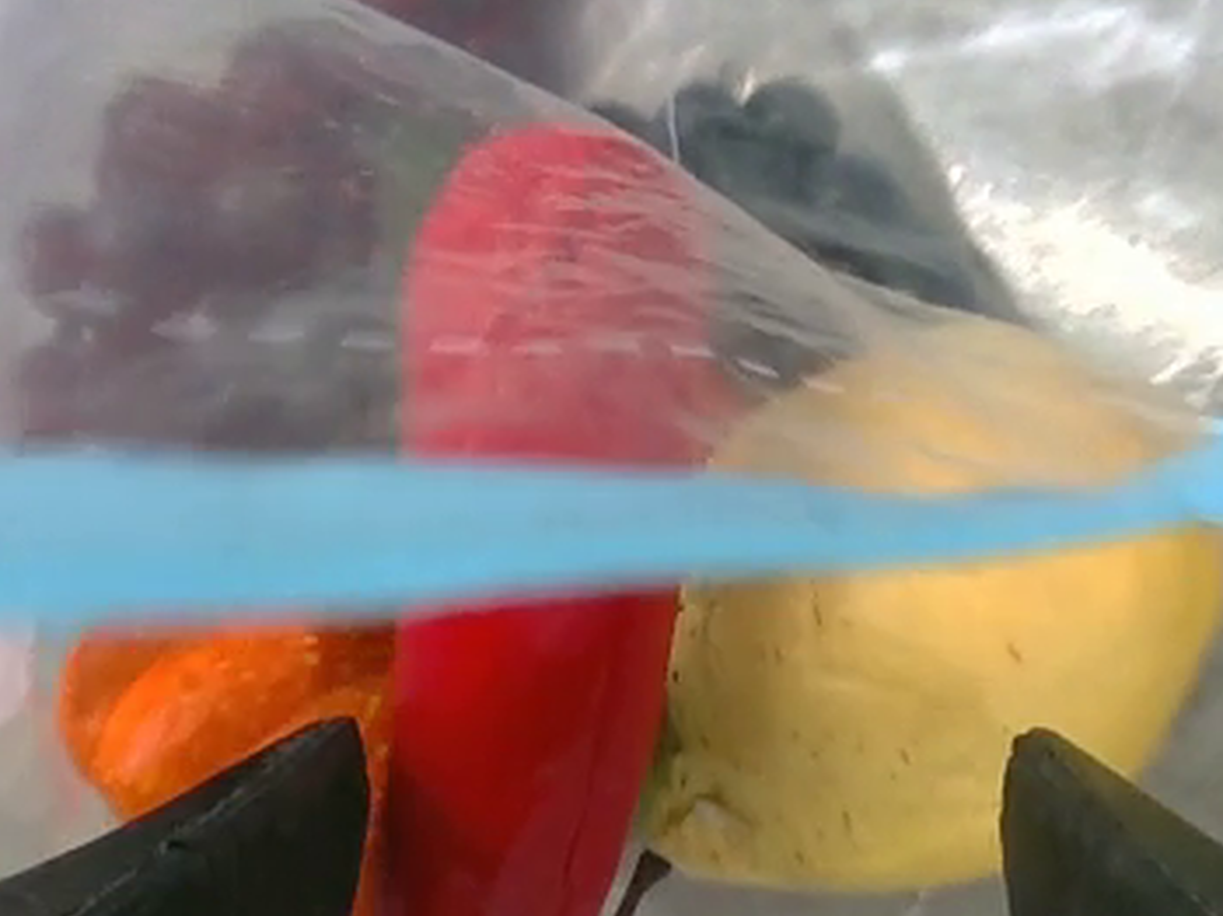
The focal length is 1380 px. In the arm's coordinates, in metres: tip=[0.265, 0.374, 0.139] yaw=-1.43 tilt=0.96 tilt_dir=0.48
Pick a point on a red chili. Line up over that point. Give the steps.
Red chili: pixel (497, 739)
Going straight down, the gripper lands at: (800, 733)
Gap right in the image ≈ -0.016 m
Gap up in the image ≈ 0.002 m
Image right, in the arm's axes = (cos(yaw), sin(yaw)) = (cos(-1.43), sin(-1.43)) = (0.140, -0.990)
Image up, in the arm's axes = (-sin(yaw), cos(yaw)) = (0.990, 0.140)
Move = gap right · image right + gap up · image up = -0.016 · (0.140, -0.990) + 0.002 · (0.990, 0.140) = (0.000, 0.016) m
Target = tip + move = (0.265, 0.374) + (0.000, 0.016) = (0.265, 0.390) m
Length of the move = √(0.000² + 0.016²) = 0.016 m
Lined up already (within 0.02 m)? 0.016 < 0.02, so yes
